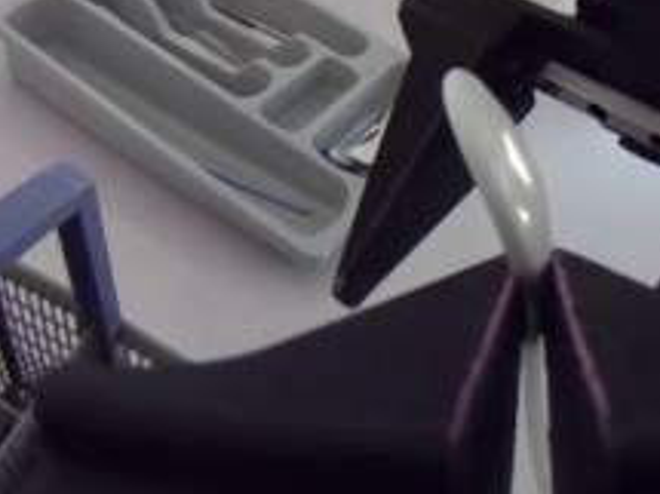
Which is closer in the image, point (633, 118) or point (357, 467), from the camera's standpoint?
point (357, 467)

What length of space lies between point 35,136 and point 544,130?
50.0 centimetres

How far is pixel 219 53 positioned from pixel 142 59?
0.358 feet

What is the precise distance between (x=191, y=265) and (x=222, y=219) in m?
0.05

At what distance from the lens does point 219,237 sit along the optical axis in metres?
0.51

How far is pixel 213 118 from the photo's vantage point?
0.56m

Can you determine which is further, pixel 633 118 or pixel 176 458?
pixel 633 118

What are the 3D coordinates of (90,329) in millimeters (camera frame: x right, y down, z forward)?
(-111, 41, 306)

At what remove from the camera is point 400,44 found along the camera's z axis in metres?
0.76

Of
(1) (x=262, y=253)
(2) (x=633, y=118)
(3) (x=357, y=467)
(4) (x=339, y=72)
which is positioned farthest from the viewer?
(4) (x=339, y=72)

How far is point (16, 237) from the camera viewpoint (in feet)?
0.68

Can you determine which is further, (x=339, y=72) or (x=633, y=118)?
(x=339, y=72)

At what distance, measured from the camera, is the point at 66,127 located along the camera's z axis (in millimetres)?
548

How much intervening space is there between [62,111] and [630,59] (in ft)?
1.67

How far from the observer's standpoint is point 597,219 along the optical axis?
0.61 m

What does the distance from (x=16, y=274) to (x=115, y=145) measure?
9.53 inches

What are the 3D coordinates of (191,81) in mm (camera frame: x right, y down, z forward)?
(-115, -127, 548)

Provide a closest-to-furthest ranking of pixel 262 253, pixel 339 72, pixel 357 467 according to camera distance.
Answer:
pixel 357 467 < pixel 262 253 < pixel 339 72

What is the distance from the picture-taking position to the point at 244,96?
1.984ft

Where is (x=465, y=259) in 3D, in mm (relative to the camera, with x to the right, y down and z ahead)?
(105, 10, 542)

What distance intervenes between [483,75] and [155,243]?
361mm

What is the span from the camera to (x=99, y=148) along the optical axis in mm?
541

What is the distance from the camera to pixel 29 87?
56.8cm
